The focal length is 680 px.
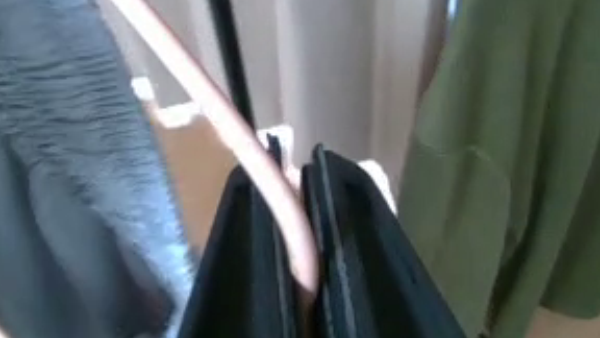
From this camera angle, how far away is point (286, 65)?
109.1 centimetres

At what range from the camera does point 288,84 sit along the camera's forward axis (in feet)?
3.715

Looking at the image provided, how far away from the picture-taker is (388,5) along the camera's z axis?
0.857 meters

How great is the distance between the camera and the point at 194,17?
3.610 ft

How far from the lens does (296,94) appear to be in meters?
1.113

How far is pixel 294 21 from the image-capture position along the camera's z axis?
3.212 feet

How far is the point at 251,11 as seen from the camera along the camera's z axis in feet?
3.371

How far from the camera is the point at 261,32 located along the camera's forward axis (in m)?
1.061

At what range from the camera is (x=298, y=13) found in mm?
955
